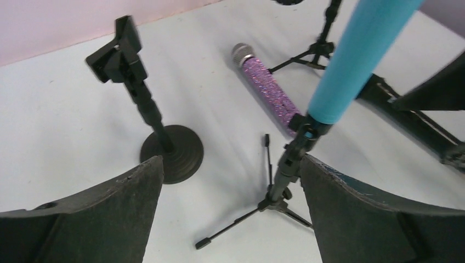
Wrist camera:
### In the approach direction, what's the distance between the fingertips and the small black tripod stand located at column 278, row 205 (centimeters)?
5.3 centimeters

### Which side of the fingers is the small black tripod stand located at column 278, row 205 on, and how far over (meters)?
right by 0.064 meters

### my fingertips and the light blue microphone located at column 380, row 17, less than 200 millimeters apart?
yes

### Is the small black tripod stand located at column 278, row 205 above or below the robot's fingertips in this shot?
below

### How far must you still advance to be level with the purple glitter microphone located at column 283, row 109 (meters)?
0.220 meters

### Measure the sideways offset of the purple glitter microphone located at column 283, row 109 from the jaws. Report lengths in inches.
right by 3.5 inches

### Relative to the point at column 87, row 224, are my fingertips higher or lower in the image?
higher

